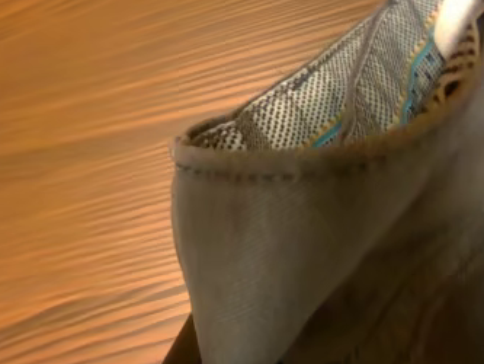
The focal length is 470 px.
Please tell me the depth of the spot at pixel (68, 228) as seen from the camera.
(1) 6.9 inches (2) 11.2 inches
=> (2)
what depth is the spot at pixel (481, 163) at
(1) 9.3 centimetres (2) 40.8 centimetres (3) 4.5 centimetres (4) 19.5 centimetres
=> (4)
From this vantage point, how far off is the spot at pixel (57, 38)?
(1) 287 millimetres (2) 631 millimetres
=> (1)
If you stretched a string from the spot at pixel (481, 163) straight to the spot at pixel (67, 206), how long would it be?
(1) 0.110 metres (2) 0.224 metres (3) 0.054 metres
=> (2)
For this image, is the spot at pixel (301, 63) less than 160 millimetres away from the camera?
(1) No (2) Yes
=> (1)
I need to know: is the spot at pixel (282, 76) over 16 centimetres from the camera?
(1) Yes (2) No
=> (1)
